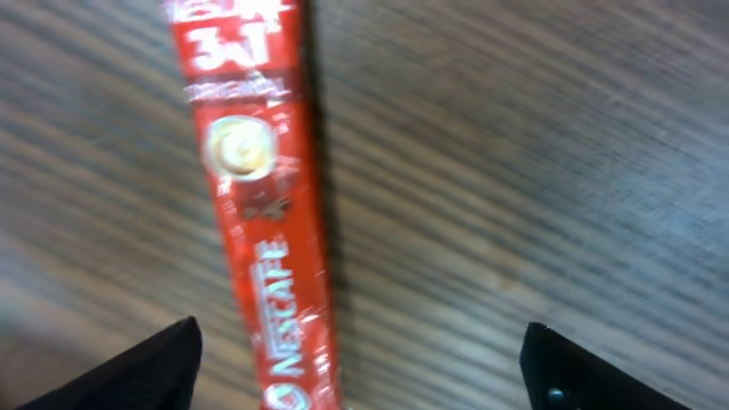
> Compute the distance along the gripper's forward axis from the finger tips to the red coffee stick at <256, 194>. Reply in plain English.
For the fingertips to be even with the red coffee stick at <256, 194>, the arm must advance 0.6 inches.
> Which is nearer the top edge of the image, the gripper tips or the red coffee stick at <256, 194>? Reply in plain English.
The red coffee stick at <256, 194> is nearer the top of the image than the gripper tips.
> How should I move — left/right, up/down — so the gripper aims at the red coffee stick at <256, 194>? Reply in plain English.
To line the gripper up with the red coffee stick at <256, 194>, it should move 1.1 inches left and 1.3 inches up.
